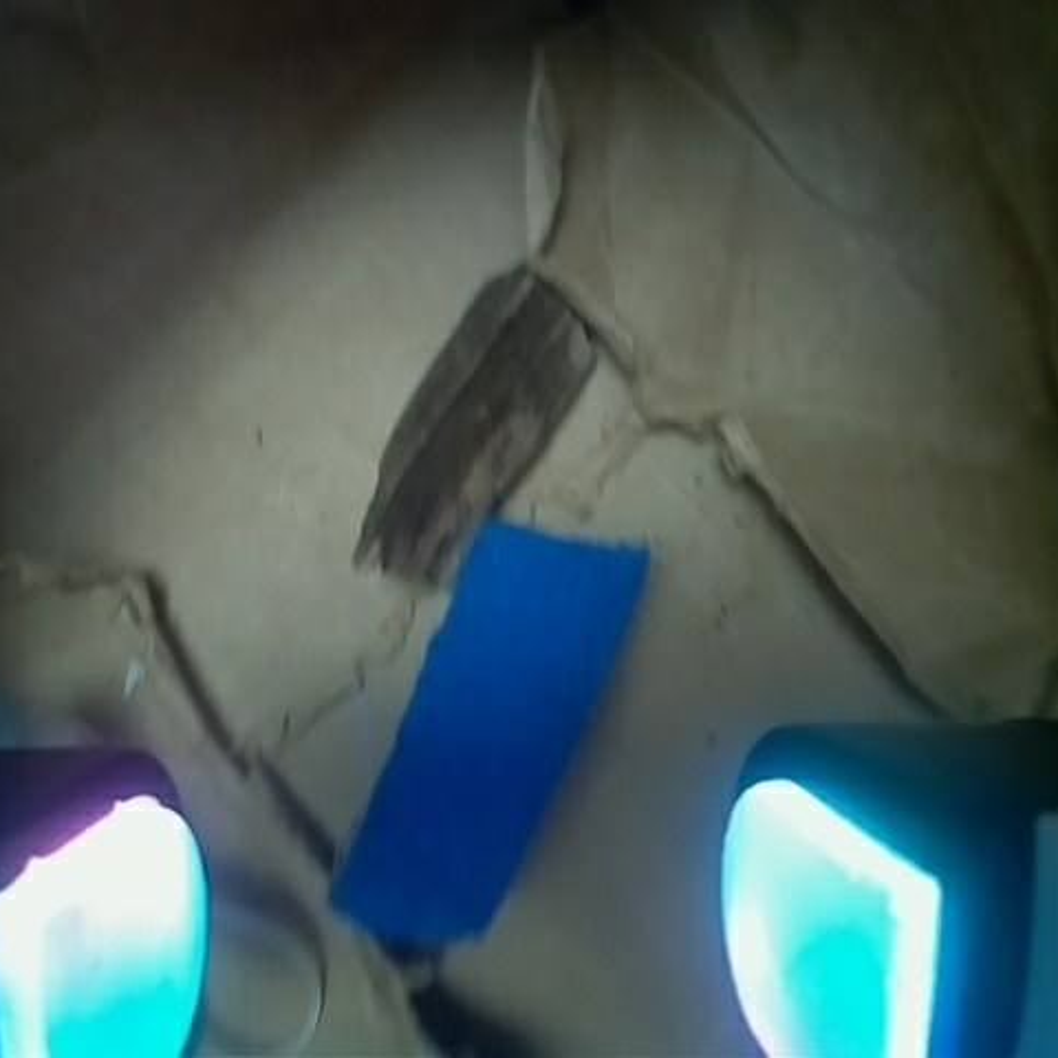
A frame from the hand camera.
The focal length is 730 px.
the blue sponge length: 74 mm
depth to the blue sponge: 122 mm
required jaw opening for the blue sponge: 28 mm
